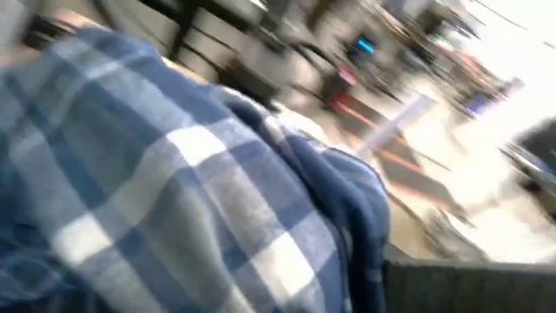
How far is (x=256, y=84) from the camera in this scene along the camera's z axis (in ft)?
0.904

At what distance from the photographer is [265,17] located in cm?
38.2

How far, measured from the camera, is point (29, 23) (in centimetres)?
52.2

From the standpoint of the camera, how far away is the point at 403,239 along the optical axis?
1.692ft
